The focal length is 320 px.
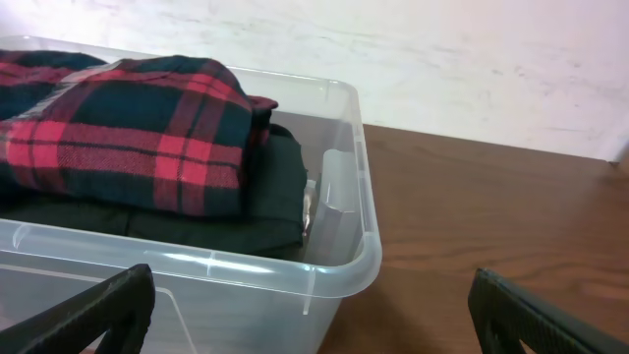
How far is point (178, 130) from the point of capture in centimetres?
19.2

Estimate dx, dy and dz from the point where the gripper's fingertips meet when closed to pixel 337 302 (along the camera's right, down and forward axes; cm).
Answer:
(1.3, 2.5, 5.6)

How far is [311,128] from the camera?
1.232ft

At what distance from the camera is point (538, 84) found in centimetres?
56.2

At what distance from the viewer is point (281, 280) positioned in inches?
5.25

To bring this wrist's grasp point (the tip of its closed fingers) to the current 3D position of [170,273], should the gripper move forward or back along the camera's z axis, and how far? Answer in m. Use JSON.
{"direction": "forward", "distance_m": 0.037}

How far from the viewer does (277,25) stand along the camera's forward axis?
1.763 feet

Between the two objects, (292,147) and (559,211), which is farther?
(559,211)

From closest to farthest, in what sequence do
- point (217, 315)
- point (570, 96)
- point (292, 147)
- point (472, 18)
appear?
point (217, 315) < point (292, 147) < point (472, 18) < point (570, 96)

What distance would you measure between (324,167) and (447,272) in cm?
17.3

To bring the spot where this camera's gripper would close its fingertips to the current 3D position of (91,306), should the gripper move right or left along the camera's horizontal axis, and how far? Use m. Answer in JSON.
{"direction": "left", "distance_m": 0.048}

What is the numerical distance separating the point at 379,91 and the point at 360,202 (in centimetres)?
45.5

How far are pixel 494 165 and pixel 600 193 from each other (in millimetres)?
163

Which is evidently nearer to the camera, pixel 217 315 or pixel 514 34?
pixel 217 315

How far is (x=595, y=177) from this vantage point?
55.3 centimetres

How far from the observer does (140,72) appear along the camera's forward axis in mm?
239

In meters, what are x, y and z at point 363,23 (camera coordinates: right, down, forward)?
(0.086, -0.255, 0.531)

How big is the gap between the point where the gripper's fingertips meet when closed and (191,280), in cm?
8.5

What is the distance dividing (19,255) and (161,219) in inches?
2.68

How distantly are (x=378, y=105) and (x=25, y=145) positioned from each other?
1.736ft

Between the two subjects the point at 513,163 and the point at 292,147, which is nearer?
the point at 292,147

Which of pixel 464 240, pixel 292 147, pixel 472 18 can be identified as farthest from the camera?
pixel 472 18

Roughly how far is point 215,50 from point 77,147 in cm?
43.8

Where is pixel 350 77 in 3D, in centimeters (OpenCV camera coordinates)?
(7.0, -17.9, 57.9)

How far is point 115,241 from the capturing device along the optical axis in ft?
0.435

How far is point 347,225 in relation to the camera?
197 mm

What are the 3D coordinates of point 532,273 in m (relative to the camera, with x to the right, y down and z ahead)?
(0.236, 0.105, 0.338)
